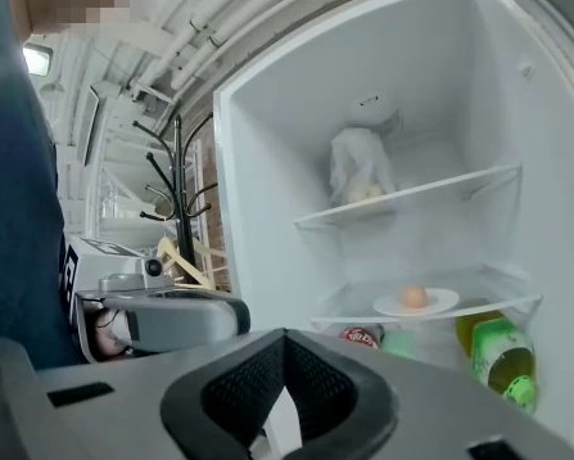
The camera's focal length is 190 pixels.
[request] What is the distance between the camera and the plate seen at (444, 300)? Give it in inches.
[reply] 10.3 inches
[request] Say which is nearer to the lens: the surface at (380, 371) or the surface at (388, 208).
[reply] the surface at (380, 371)
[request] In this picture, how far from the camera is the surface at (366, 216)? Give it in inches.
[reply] 20.5 inches
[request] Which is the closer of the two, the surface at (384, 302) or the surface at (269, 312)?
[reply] the surface at (269, 312)
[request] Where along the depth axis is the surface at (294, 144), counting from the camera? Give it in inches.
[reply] 17.9 inches
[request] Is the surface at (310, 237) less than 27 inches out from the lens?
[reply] yes
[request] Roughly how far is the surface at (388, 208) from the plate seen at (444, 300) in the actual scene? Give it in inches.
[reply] 10.1 inches
